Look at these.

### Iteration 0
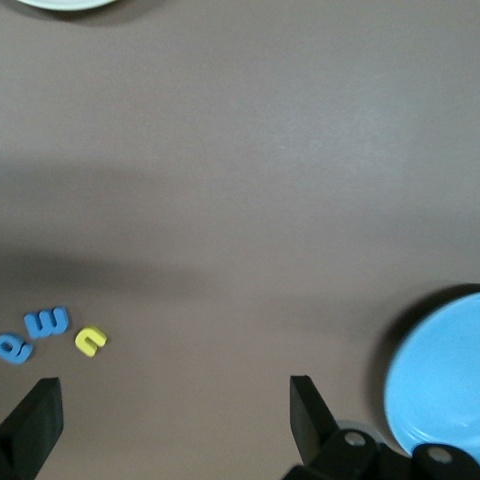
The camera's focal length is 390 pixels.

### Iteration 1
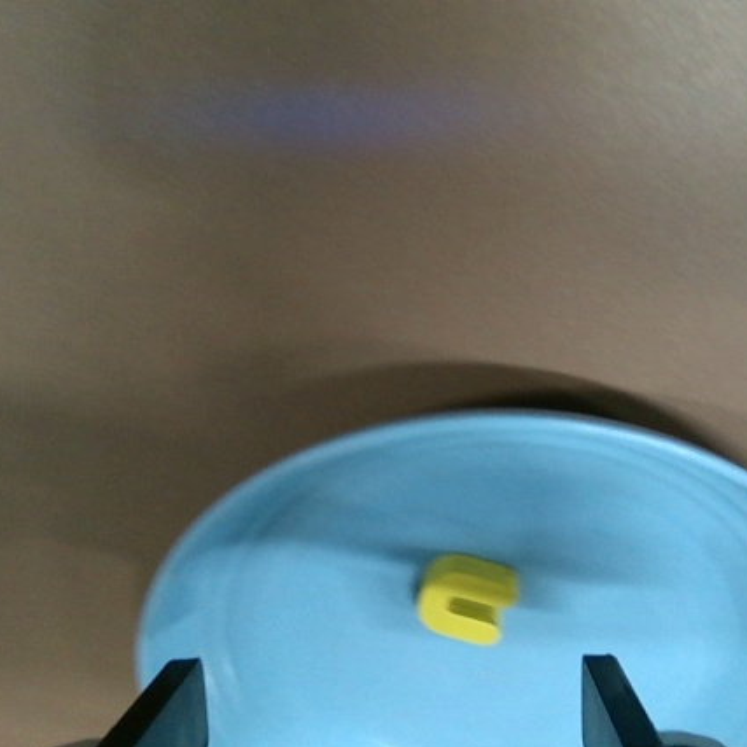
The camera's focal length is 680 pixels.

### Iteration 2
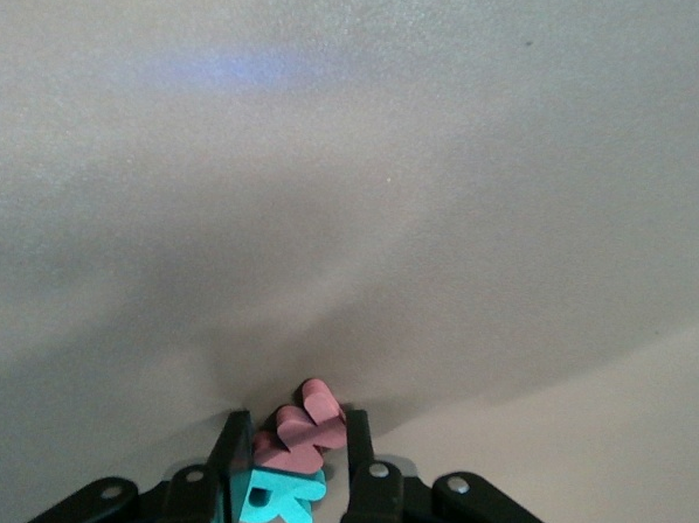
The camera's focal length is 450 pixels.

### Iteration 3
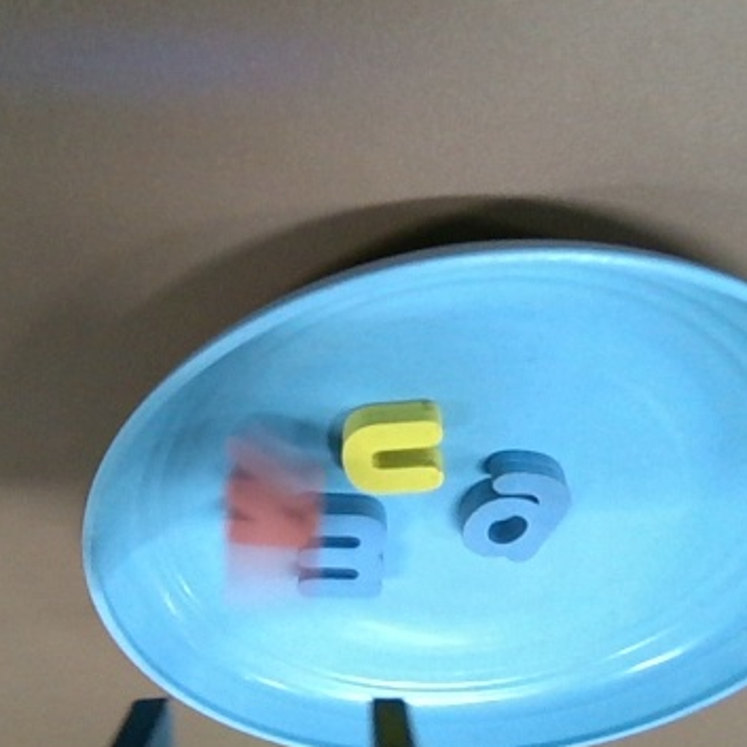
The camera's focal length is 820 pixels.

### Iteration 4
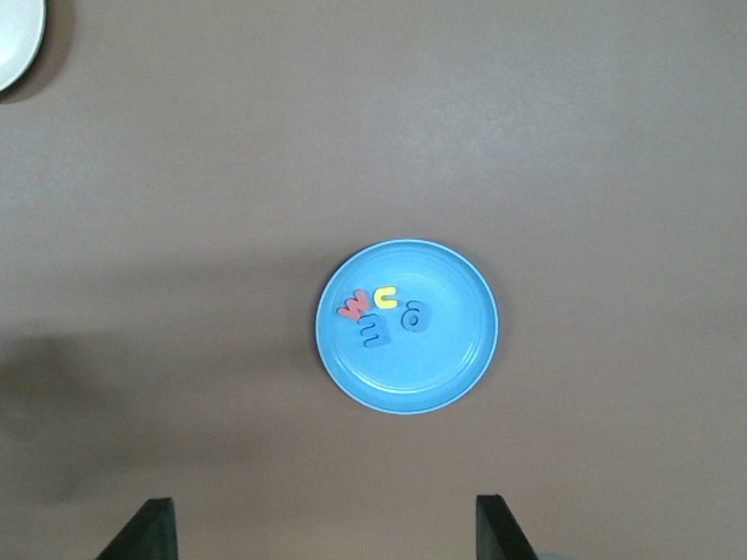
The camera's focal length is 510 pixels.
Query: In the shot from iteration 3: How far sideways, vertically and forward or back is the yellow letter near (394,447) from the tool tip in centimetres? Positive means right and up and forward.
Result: [2.7, 5.4, 3.3]
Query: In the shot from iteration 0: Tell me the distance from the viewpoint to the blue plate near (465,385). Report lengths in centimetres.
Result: 38.3
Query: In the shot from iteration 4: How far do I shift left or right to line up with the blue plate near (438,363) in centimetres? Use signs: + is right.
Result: 10.1
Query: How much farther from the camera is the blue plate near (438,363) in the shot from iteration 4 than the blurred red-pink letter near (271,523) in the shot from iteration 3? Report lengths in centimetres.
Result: 37.4
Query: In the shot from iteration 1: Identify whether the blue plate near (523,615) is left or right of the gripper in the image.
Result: right
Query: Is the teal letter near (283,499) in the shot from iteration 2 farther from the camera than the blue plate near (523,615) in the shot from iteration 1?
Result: no
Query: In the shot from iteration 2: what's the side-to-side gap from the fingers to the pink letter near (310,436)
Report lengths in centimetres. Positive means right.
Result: 0.5
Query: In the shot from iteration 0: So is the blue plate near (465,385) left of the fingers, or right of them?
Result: right
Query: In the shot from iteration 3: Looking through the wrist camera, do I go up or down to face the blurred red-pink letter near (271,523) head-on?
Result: up
